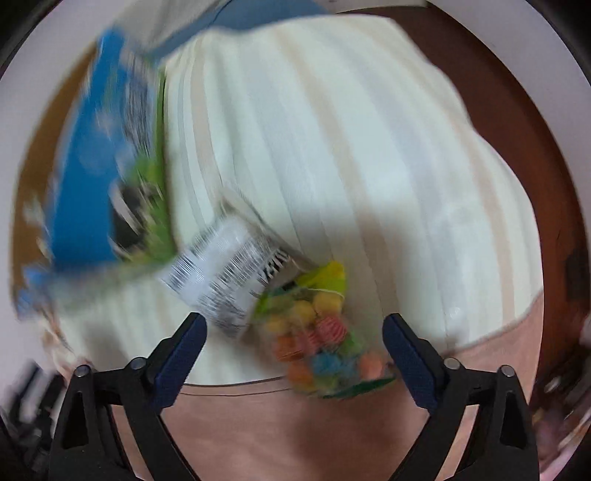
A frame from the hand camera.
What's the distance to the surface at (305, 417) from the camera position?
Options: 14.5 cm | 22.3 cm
14.5 cm
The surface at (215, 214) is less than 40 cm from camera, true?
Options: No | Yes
Yes
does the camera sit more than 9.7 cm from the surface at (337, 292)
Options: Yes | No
Yes
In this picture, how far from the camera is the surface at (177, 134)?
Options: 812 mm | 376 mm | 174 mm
174 mm
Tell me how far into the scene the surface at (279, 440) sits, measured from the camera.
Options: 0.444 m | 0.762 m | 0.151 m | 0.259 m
0.151 m
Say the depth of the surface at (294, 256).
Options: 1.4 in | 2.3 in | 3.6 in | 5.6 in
5.6 in
